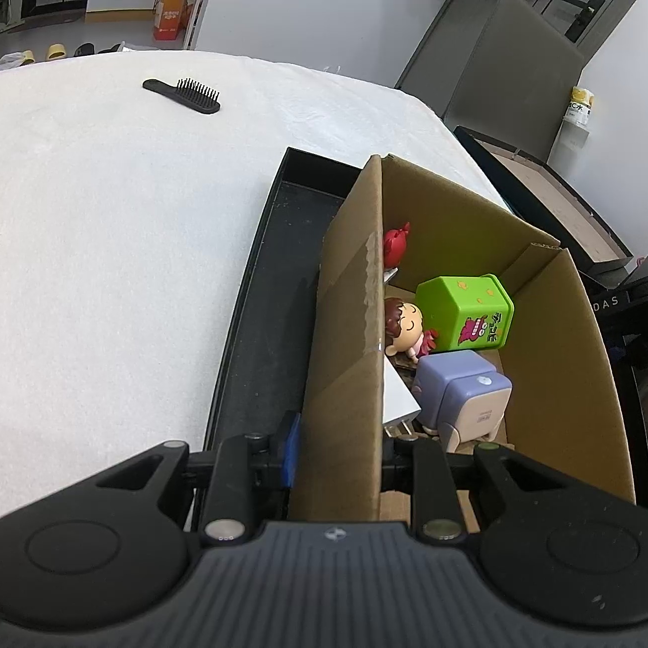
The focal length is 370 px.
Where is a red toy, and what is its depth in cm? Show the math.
Pixel: (395, 242)
Edges: (390, 270), (397, 228)
Span in the image = sqrt((397 - 390)**2 + (270 - 228)**2) = 43 px
Physical span ~ 2.6 cm
Distance = focal length * physical span / span in the image = 370 * 2.6 / 43 = 22.4 cm
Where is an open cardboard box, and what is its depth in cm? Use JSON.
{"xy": [562, 349], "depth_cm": 21.4}
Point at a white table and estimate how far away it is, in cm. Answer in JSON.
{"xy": [88, 249], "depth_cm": 21.3}
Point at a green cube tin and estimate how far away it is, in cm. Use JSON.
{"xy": [464, 311], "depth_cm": 21.6}
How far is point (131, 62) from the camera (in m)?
0.367
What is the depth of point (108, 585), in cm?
4.0
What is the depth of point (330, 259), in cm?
19.8
